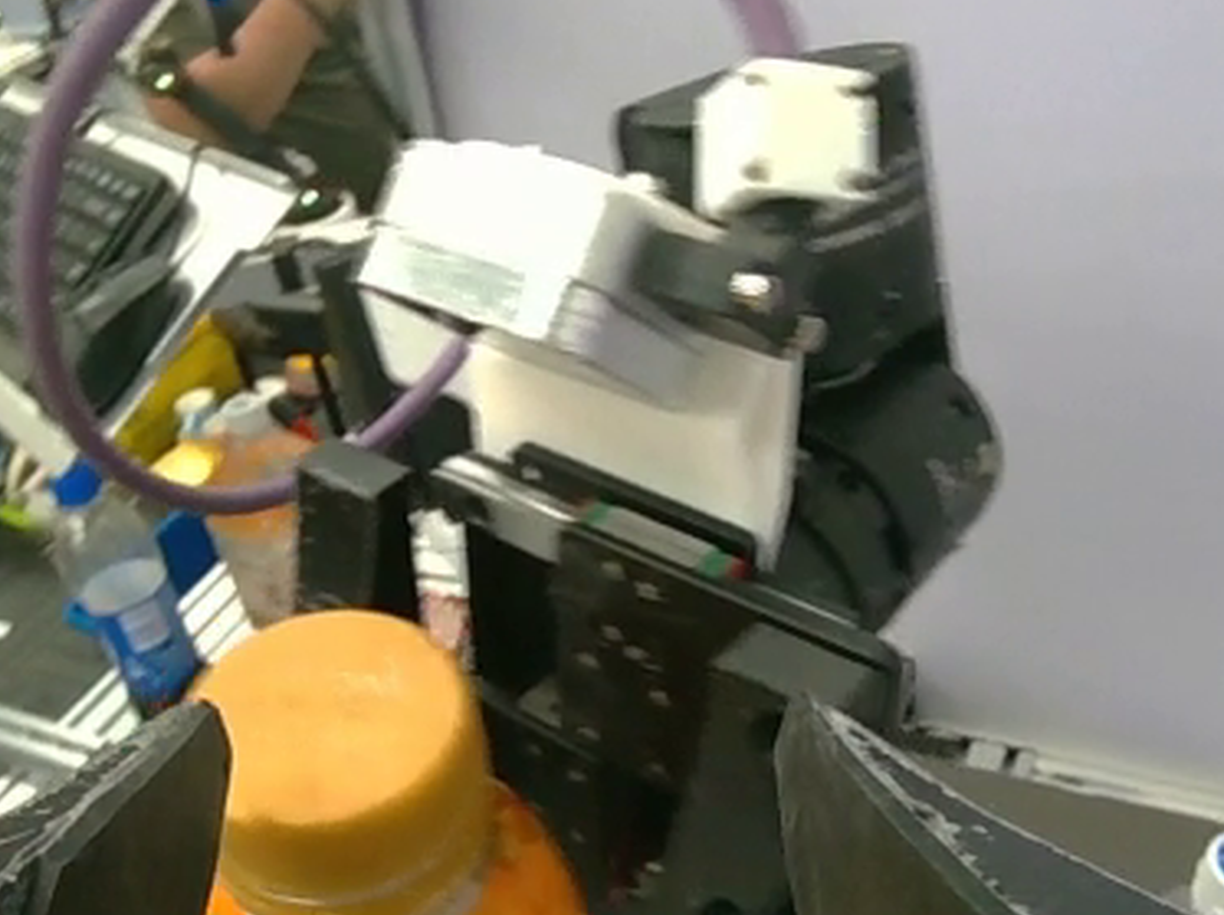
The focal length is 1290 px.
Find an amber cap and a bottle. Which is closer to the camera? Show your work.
Amber cap: pixel (356, 831), depth ~ 15.7 cm
Bottle: pixel (109, 559), depth ~ 84.2 cm
Depths: 15.7 < 84.2
Closer to the camera: amber cap
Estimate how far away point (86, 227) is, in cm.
73.5
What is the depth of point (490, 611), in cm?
24.4
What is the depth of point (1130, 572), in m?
0.758
